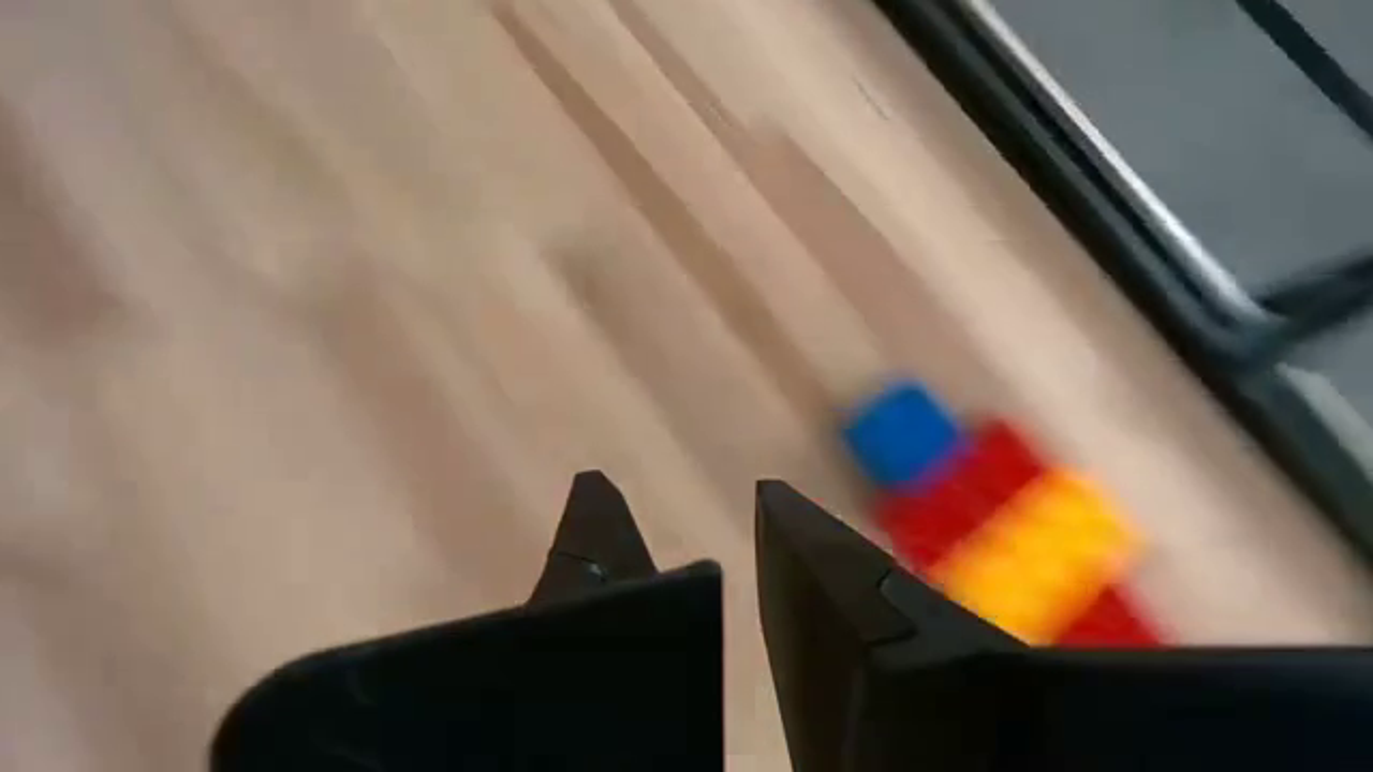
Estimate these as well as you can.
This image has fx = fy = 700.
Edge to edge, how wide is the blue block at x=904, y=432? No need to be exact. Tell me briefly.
I'd estimate 4 centimeters.

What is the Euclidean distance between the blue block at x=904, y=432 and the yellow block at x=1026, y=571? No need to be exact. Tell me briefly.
Around 6 centimeters.

